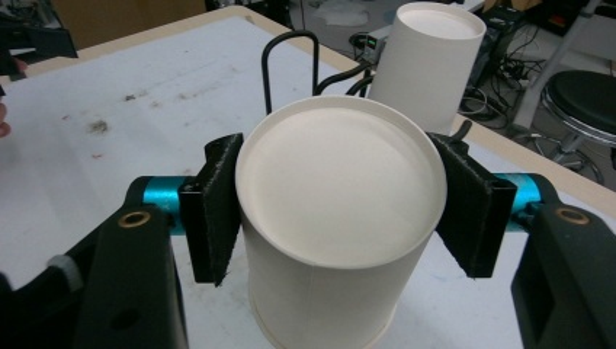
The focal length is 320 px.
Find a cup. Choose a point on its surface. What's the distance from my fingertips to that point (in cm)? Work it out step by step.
Where the fingertips would meet: pixel (332, 192), depth: about 11.2 cm
Cup: pixel (337, 218), depth: about 8.2 cm
Ahead = object depth - fingertip depth = 8.2 - 11.2 = -3.0 cm
Right of the fingertips: about -0.1 cm
Down from the fingertips: about 0.5 cm
Total distance = sqrt(ahead^2 + right^2 + down^2) = sqrt((-3.0)^2 + (-0.1)^2 + 0.5^2) = 3.0 cm
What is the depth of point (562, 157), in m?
1.108
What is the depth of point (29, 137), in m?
0.378
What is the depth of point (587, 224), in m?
0.065
